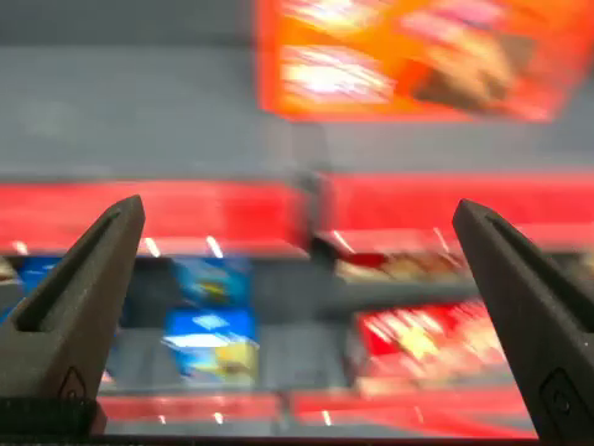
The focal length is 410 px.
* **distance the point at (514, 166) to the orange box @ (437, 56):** 0.072 meters
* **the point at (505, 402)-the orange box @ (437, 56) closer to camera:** the orange box @ (437, 56)
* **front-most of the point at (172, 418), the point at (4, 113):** the point at (4, 113)
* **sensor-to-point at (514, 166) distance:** 0.226 meters
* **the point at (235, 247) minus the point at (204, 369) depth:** -0.247 meters
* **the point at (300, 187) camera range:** 0.218 meters
